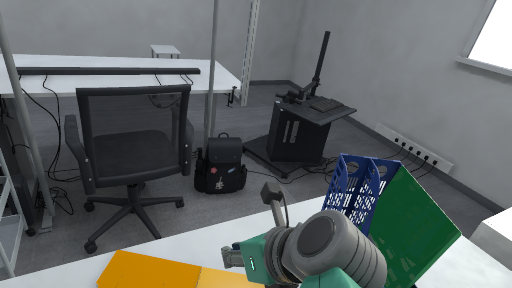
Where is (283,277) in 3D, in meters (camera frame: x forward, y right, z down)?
(0.326, 0.032, 0.153)

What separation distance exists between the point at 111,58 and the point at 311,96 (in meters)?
1.637

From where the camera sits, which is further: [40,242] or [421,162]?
[421,162]

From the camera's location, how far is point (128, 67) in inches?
75.64

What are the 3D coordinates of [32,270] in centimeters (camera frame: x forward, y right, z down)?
(142.0, -111.8, 63.3)

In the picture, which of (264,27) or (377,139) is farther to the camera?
(264,27)

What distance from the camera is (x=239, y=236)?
0.830 m

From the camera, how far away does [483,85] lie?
2.377 metres

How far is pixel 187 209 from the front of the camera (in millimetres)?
1938

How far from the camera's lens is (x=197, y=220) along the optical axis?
186.4 cm

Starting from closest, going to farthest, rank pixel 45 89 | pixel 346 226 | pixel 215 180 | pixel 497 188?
pixel 346 226 < pixel 45 89 < pixel 215 180 < pixel 497 188

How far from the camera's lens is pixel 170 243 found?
2.542 ft

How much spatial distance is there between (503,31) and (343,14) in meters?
1.778

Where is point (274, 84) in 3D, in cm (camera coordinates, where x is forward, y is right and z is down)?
(467.3, 30.4, -97.9)

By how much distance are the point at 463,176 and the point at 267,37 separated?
3.016 m

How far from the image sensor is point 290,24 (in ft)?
14.033

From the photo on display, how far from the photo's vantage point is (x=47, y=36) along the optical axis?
9.920ft

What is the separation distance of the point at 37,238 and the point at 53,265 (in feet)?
0.775

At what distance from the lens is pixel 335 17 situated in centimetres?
371.7

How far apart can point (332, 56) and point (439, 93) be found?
1.525 m

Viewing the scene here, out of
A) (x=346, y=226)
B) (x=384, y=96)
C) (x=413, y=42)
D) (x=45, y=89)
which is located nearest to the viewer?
(x=346, y=226)

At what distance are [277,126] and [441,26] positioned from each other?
182.4 cm

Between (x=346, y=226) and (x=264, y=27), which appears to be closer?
(x=346, y=226)
